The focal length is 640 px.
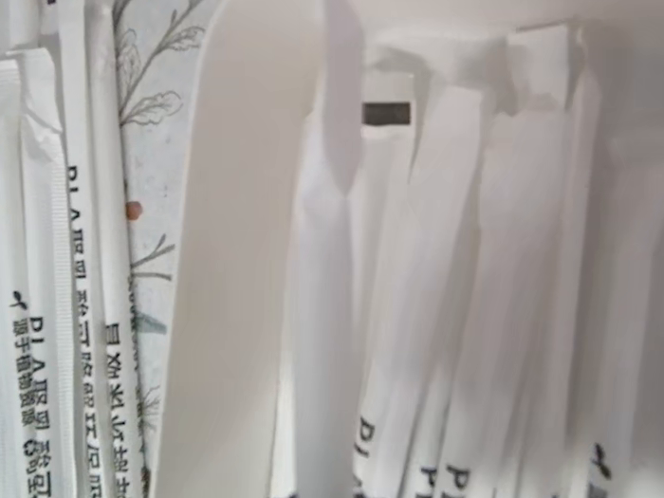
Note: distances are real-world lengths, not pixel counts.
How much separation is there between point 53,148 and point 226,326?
0.08 meters

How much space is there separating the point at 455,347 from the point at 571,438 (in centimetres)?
2.6

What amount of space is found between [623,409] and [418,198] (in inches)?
2.08

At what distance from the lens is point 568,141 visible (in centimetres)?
12.1

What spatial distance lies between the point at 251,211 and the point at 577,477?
0.261 ft

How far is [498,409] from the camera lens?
0.13m

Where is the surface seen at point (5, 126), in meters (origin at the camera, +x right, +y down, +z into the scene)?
(-0.088, -0.031, 0.168)

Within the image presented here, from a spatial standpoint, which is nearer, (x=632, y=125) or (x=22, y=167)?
(x=632, y=125)

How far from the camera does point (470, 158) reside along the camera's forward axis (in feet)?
0.42

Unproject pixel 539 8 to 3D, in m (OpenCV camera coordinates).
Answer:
(0.037, -0.041, 0.112)

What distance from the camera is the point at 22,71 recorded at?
16.7 cm

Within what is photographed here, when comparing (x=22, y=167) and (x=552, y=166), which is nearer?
(x=552, y=166)

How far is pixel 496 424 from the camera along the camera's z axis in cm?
13.0

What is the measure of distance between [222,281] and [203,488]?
0.04 metres

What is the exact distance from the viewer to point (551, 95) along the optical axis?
0.12 metres

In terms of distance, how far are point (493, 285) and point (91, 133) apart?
112mm

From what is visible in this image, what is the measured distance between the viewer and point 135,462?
7.11 inches

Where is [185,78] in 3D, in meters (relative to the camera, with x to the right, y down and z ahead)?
(-0.039, -0.043, 0.164)

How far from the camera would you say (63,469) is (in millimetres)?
185

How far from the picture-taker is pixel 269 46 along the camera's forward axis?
119mm

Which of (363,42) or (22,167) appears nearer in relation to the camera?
(363,42)
